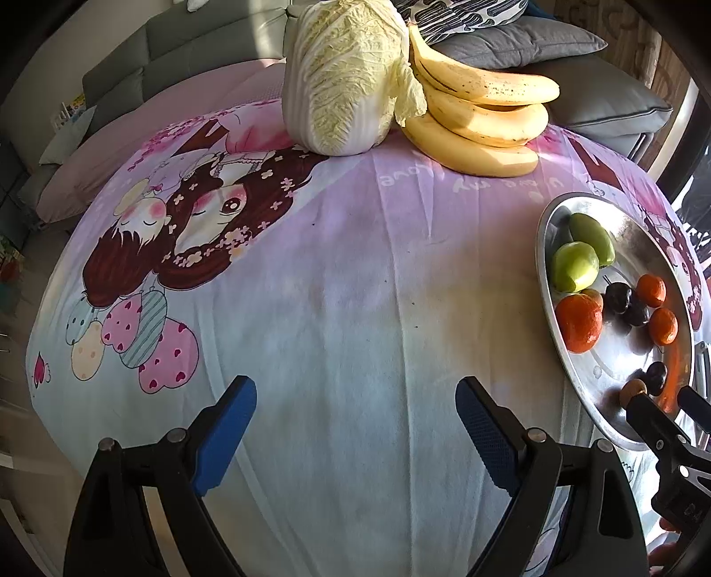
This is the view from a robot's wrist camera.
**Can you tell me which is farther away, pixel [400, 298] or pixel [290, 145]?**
Pixel [290, 145]

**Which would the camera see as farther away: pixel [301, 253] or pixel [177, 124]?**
Pixel [177, 124]

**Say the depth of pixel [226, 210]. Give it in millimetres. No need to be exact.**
About 232 millimetres

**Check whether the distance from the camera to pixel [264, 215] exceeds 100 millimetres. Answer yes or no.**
Yes

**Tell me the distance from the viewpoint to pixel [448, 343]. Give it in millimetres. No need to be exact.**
About 165 millimetres

